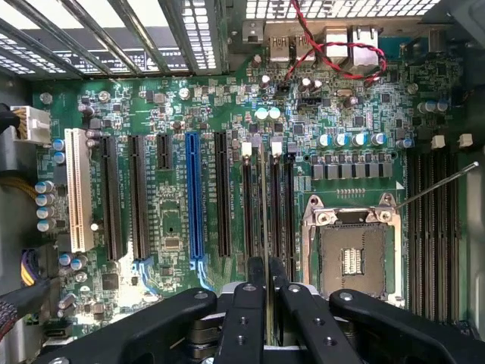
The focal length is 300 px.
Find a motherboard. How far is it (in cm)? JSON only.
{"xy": [183, 178], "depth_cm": 22.3}
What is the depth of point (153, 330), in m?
0.08
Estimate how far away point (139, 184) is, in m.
0.22
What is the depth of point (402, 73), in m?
0.22
